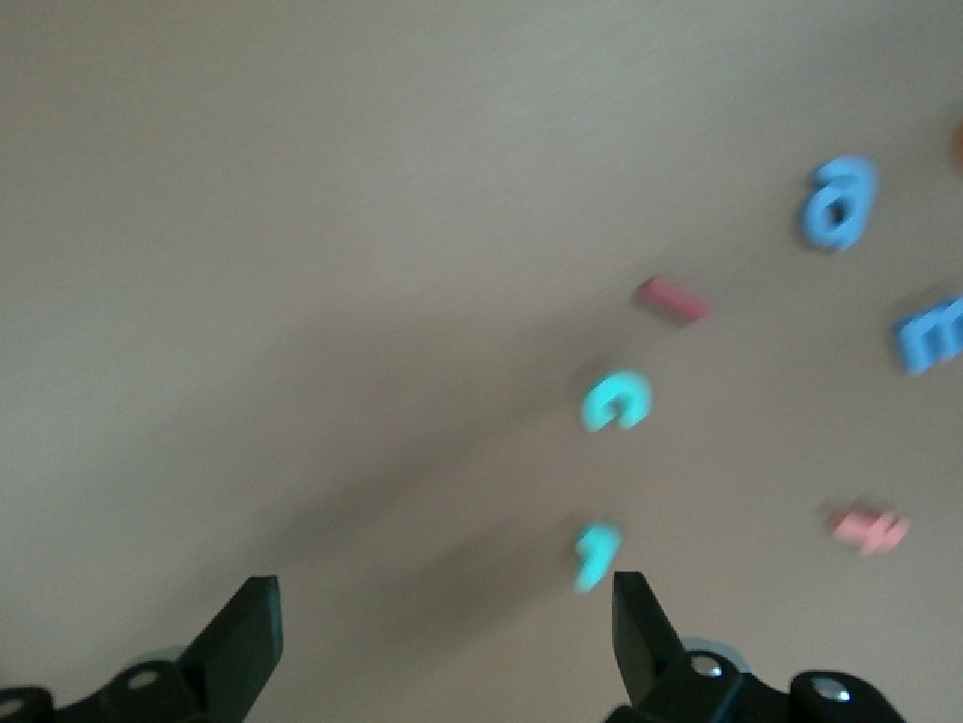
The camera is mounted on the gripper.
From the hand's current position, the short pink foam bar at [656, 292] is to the right.
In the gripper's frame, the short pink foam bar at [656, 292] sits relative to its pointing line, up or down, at 3.4 inches up.
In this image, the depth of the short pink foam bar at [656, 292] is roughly 9.5 inches.
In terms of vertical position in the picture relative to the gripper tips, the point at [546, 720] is further down.
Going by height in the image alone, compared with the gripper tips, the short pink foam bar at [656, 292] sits higher.
